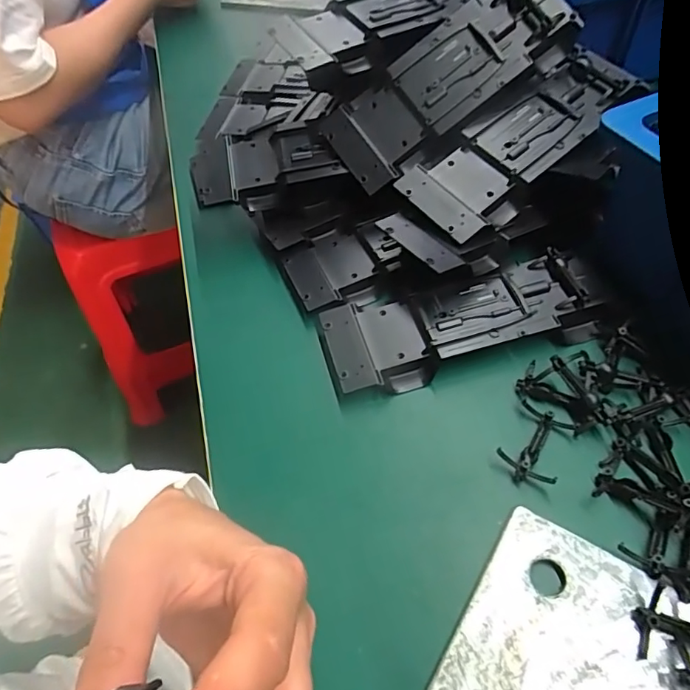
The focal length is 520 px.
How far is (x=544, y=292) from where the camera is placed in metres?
0.369

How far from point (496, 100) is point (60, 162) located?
65.0 centimetres

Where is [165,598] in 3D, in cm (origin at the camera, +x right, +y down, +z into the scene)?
(-6.4, 9.0, 18.7)

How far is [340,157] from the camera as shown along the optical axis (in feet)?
1.366

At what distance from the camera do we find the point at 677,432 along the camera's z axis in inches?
12.44

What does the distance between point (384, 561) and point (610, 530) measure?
127 millimetres

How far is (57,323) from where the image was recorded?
154.7 cm

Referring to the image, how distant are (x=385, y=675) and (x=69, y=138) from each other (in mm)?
804

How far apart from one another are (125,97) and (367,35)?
55.1 cm

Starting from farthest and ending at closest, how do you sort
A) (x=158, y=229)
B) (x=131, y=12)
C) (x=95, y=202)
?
(x=158, y=229) → (x=95, y=202) → (x=131, y=12)

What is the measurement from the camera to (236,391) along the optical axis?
0.513 metres

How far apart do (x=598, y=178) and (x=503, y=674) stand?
312 millimetres

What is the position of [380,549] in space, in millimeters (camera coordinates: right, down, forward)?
(20, 115, 295)

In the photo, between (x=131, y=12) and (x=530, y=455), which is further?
(x=131, y=12)

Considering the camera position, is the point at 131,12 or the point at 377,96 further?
the point at 131,12

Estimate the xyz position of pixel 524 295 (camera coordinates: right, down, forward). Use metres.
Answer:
(0.126, -0.034, 0.368)

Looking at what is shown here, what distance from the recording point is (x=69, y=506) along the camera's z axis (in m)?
0.267

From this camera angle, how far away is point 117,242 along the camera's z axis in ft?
3.015

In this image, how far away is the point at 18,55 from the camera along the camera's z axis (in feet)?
1.900

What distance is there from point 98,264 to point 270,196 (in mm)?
634

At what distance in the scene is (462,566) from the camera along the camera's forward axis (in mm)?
280

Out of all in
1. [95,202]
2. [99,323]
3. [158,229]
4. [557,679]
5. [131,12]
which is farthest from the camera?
[99,323]
